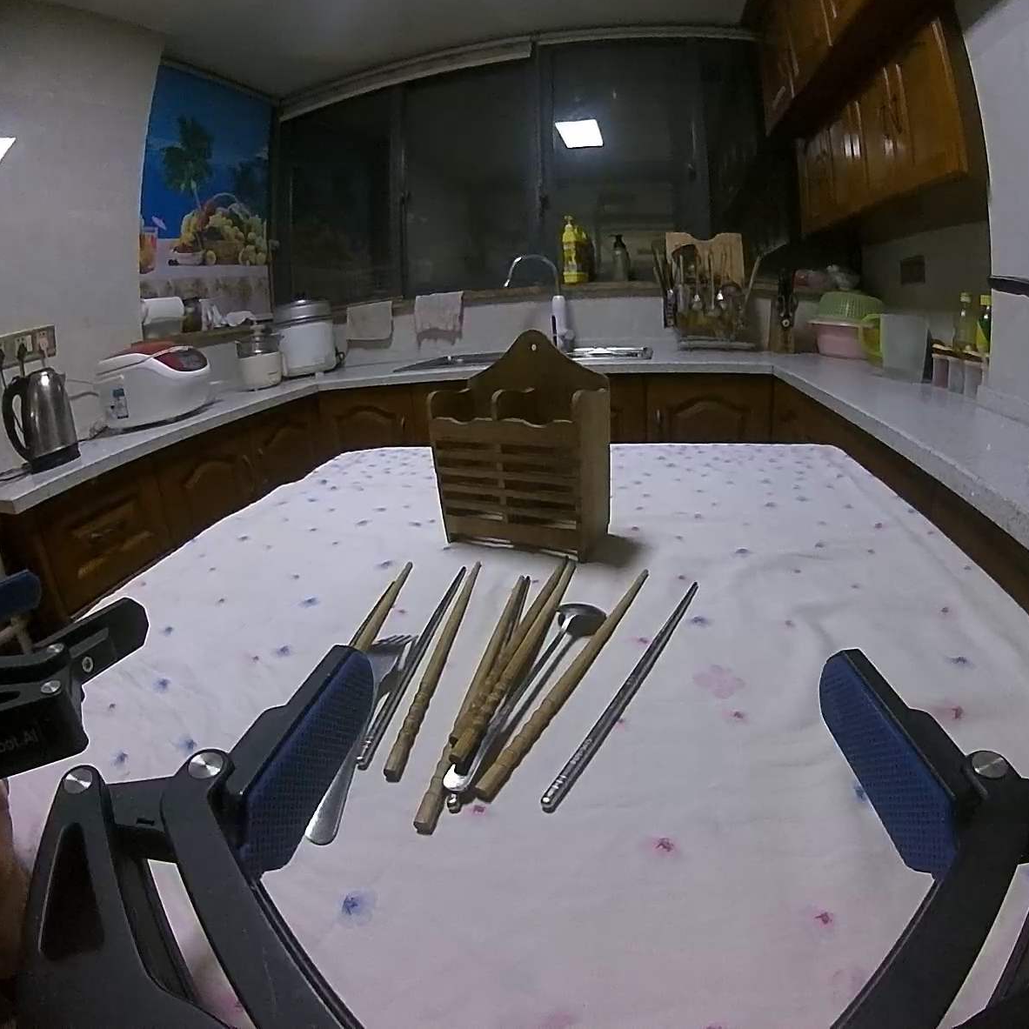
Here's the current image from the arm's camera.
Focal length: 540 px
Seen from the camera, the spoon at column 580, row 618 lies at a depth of 35 cm.
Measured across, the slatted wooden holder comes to 16 cm.
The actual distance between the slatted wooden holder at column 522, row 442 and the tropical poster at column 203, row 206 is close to 223 cm.
